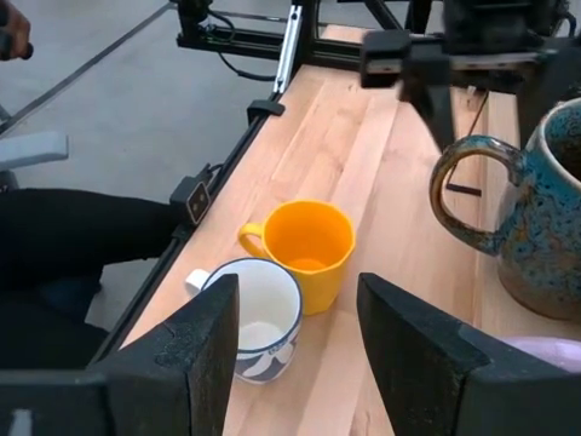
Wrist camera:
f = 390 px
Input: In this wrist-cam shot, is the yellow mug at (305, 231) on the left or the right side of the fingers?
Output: Right
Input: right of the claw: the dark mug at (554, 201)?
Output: Yes
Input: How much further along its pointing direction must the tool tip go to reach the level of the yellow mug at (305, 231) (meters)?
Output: Approximately 0.29 m
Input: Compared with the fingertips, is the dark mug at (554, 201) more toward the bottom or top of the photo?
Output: Top
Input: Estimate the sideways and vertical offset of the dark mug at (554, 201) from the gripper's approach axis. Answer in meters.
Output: 0.18 m to the right, 0.02 m down
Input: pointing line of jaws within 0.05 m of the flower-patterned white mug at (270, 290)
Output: No
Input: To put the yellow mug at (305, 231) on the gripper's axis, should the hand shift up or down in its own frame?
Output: Down
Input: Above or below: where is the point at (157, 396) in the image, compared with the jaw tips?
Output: Below
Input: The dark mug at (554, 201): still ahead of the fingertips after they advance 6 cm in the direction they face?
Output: Yes
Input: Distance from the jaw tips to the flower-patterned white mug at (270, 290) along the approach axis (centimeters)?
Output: Approximately 19 cm
